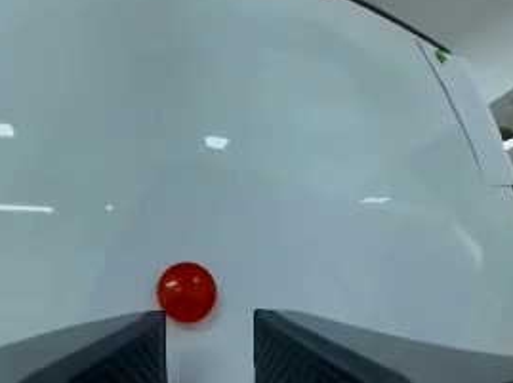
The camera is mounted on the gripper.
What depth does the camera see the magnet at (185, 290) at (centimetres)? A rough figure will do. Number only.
14
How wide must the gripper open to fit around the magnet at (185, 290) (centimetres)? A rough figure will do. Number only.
3
